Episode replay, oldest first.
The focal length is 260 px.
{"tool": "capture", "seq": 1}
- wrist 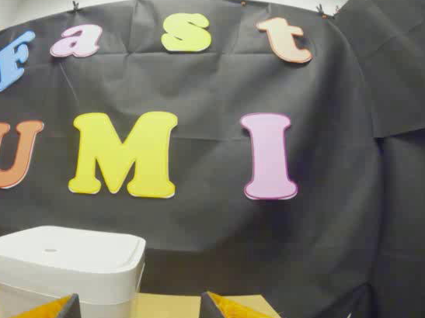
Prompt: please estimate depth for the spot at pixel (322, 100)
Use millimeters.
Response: 790 mm

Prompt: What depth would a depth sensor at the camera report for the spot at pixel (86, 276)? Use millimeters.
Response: 205 mm

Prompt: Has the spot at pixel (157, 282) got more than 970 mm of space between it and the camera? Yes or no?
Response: no

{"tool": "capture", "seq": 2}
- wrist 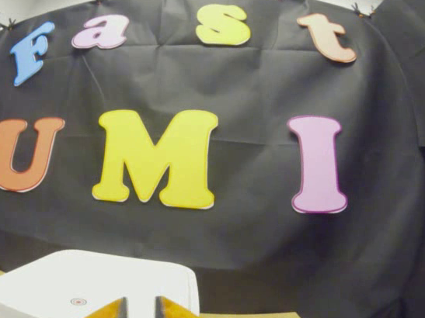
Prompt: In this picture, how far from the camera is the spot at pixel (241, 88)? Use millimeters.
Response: 736 mm

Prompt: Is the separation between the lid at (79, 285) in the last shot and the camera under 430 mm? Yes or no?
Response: yes

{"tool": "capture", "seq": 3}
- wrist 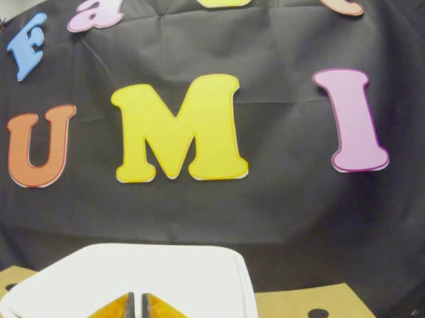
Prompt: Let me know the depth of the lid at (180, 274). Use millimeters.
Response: 205 mm

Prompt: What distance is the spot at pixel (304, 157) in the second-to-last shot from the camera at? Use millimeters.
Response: 657 mm

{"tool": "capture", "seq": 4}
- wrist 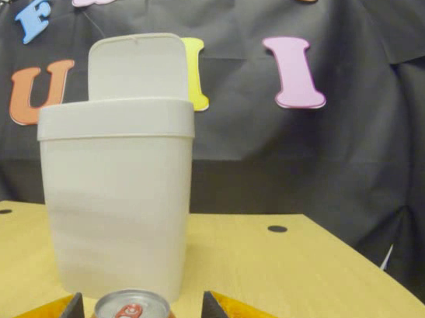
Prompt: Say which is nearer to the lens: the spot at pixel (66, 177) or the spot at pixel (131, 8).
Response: the spot at pixel (66, 177)

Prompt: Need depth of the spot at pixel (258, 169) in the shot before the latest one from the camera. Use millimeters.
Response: 601 mm

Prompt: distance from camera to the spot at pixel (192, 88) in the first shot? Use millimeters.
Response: 824 mm

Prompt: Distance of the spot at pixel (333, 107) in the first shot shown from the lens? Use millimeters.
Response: 790 mm

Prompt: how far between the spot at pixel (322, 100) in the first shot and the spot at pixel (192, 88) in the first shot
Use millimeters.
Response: 456 mm

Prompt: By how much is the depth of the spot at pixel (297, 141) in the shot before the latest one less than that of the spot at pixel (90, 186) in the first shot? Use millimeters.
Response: 133 mm

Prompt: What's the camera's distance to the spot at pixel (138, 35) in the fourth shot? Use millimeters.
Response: 423 mm

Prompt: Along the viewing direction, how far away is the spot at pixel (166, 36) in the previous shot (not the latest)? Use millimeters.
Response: 669 mm

